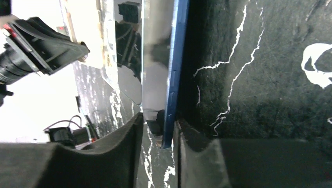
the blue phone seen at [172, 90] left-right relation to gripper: right
